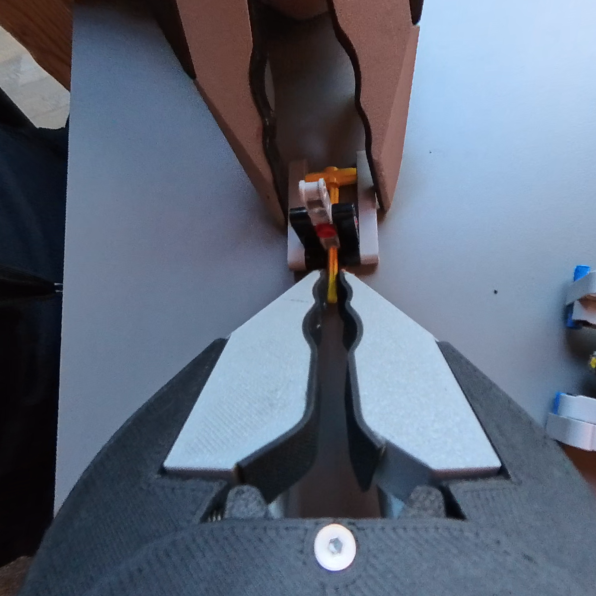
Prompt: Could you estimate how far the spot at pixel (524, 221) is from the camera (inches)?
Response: 5.4 in

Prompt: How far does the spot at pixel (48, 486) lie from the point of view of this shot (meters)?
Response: 0.286 m

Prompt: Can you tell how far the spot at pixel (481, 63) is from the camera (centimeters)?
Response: 16.2 cm

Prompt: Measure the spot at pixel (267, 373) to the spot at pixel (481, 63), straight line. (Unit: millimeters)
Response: 179 mm

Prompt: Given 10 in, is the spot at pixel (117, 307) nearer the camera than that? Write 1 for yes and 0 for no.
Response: 1

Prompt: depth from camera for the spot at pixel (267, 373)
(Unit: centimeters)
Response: 8.6 cm

